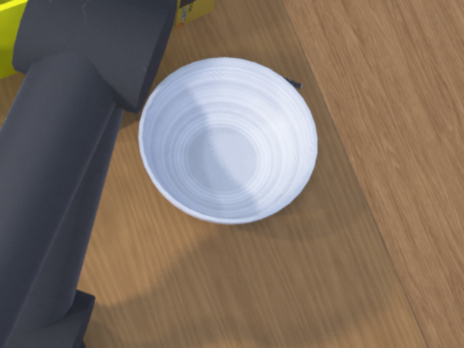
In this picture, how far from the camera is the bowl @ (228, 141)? 4.1 ft.
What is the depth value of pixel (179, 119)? 4.1 ft.
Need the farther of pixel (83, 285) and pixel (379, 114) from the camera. Pixel (379, 114).
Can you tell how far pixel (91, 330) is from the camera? 3.9 ft.
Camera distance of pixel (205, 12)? 4.2 ft.
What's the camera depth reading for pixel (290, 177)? 4.0 ft.
